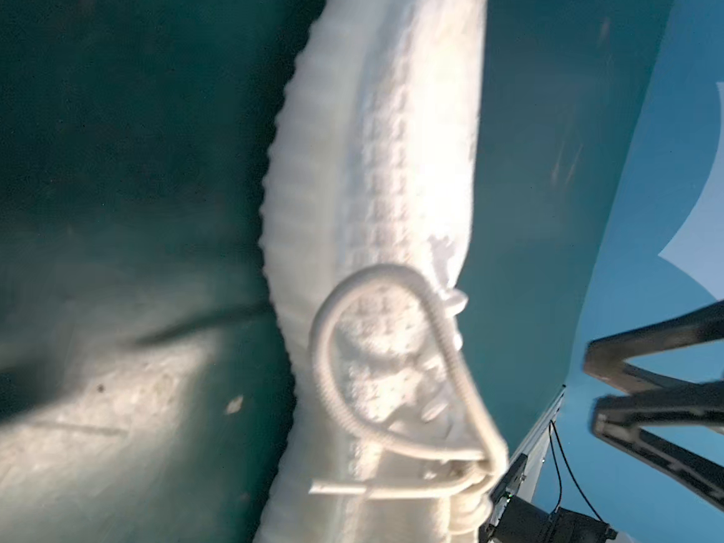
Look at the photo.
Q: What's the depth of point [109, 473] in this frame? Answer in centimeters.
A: Approx. 11.3 cm.
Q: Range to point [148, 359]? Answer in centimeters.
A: Approx. 11.4 cm.
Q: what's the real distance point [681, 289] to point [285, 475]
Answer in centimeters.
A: Approx. 64.9 cm.
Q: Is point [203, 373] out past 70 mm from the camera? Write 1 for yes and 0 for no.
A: 1
